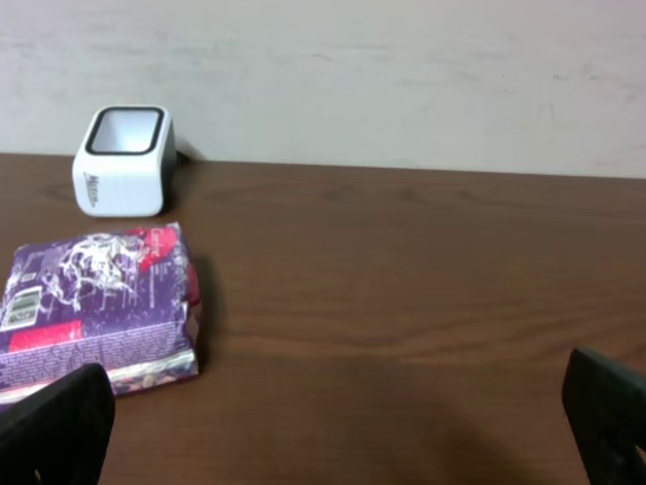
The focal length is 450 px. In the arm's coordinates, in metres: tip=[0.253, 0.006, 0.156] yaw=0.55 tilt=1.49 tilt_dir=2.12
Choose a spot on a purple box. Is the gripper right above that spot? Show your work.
Purple box: pixel (101, 300)
Spot straight below the gripper: below the picture
Gap right in the picture ≈ -0.137 m
Gap up in the picture ≈ 0.153 m
Picture right, in the arm's axes = (cos(yaw), sin(yaw)) = (cos(0.55), sin(0.55)) = (0.853, 0.523)
Picture up, in the arm's axes = (-sin(yaw), cos(yaw)) = (-0.523, 0.853)
Move = gap right · picture right + gap up · picture up = -0.137 · (0.853, 0.523) + 0.153 · (-0.523, 0.853) = (-0.197, 0.059) m
Target = tip + move = (0.253, 0.006) + (-0.197, 0.059) = (0.056, 0.065) m
Length of the move = √((-0.197)² + 0.059²) = 0.206 m
Lined up (within 0.02 m)? 0.206 ≥ 0.02, so no
